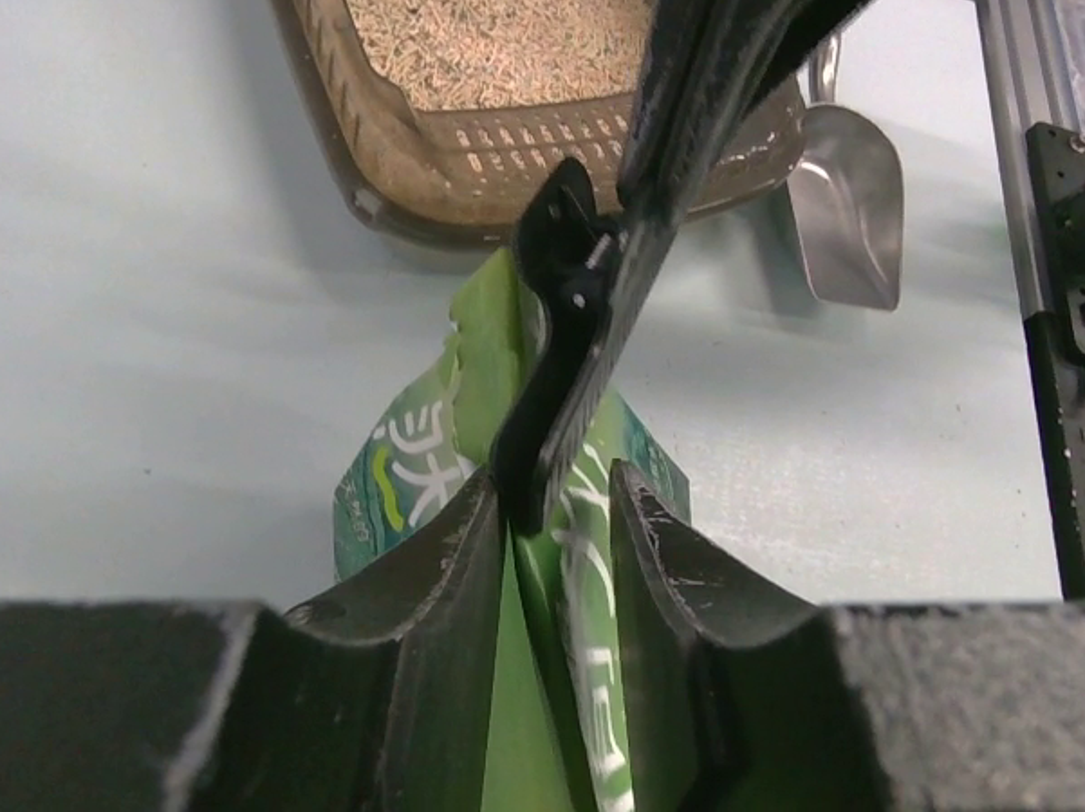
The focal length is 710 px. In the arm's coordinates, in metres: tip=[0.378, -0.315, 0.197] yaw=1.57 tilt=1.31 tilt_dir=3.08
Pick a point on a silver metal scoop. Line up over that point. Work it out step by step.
Silver metal scoop: at (843, 184)
Spot straight below the gripper: (555, 467)
Gap right in the picture ≈ 0.223 m
Gap up in the picture ≈ 0.256 m
Picture right, in the arm's axes = (cos(yaw), sin(yaw)) = (cos(1.57), sin(1.57)) = (0.001, 1.000)
Picture up, in the arm's axes = (-sin(yaw), cos(yaw)) = (-1.000, 0.001)
Move = gap right × picture right + gap up × picture up = 0.223 × (0.001, 1.000) + 0.256 × (-1.000, 0.001) = (-0.256, 0.223) m
Target = tip + move = (0.378, -0.315) + (-0.256, 0.223) = (0.122, -0.092) m
Distance to move = √((-0.256)² + 0.223²) = 0.340 m
Lined up already (within 0.02 m)? 0.340 ≥ 0.02, so no
